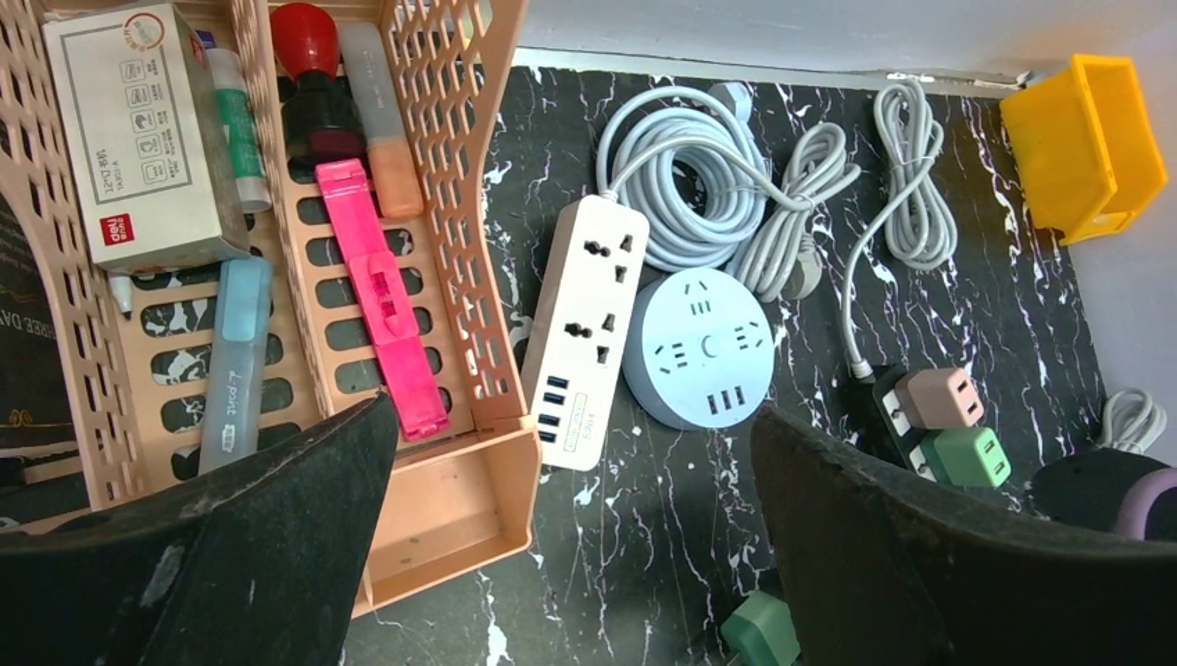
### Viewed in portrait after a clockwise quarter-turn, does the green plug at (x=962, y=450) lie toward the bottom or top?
bottom

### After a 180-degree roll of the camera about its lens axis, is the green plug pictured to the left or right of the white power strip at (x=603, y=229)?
left

